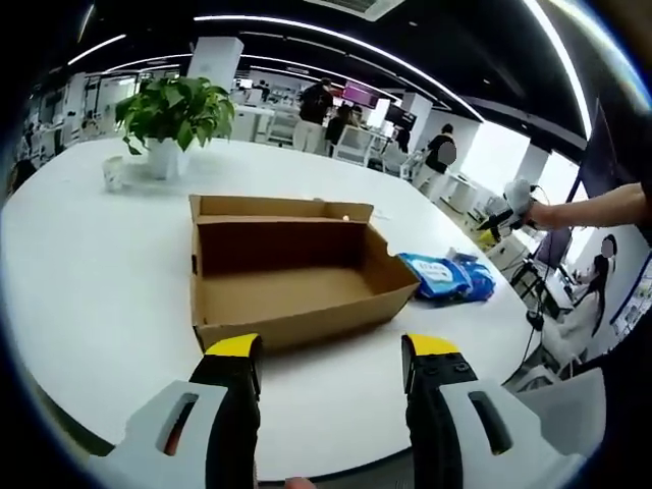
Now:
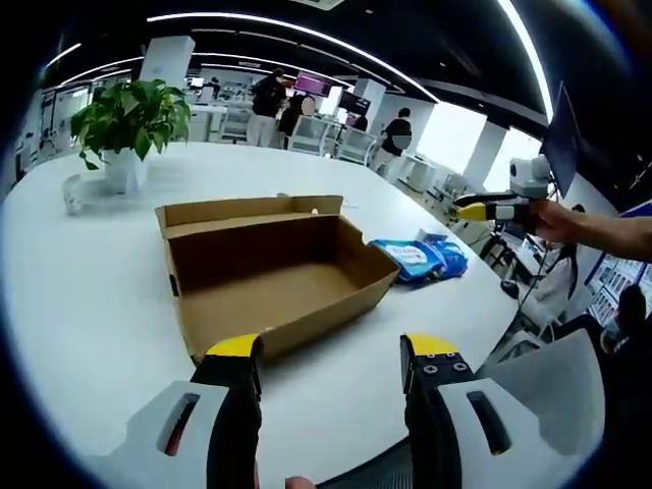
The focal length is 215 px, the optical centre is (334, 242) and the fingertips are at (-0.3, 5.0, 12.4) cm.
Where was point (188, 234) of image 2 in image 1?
[218, 222]
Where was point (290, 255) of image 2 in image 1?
[315, 255]
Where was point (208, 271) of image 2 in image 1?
[232, 259]
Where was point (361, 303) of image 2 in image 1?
[377, 310]
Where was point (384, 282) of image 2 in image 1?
[402, 293]
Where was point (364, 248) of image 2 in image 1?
[387, 258]
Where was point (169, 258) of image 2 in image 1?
[196, 241]
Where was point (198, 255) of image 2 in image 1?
[225, 243]
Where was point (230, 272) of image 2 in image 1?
[254, 263]
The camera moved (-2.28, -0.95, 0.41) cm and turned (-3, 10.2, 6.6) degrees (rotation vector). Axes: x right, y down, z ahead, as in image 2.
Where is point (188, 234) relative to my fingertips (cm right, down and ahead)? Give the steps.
Same point in image 1: (218, 222)
Lens distortion: too large to triangulate
Depth by eye ≈ 21.7 cm
Right of the camera ≈ -17.6 cm
Down from the camera ≈ -1.0 cm
Offset = (right, down, depth) − fingertips = (-17.6, -1.0, 21.7) − (-0.3, 5.0, 12.4) = (-17.3, -6.0, 9.3) cm
If I closed now, would that point be between the fingertips? no
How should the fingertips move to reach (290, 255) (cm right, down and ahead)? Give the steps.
Same point in image 1: (315, 255)
Lens distortion: small
With the camera's turn undone = (315, 255) rotated by (3, -10.2, -6.6) degrees = (277, 248)
Disparity in x = 277 − 290 = -13 px
Pixels from centre = 277 − 334 = -57 px
Depth = (focal length × move right − pixels from centre × move ahead) / disparity = (215 × (-2.28) − (-57) × 0.41) / (-13) = (-490.2 − (-23.37)) / (-13) = -466.83 / (-13) = 35.9 cm
Right of the camera = (x − centre x) × depth / focal length = (290 − 334) × 35.9 / 215 = -7.3 cm
Down from the camera = (y − centre y) × depth / focal length = (255 − 242) × 35.9 / 215 = 2.2 cm
Offset = (right, down, depth) − fingertips = (-7.3, 2.2, 35.9) − (-0.3, 5.0, 12.4) = (-7.0, -2.8, 23.5) cm
If I closed now, would that point be between the fingertips? no
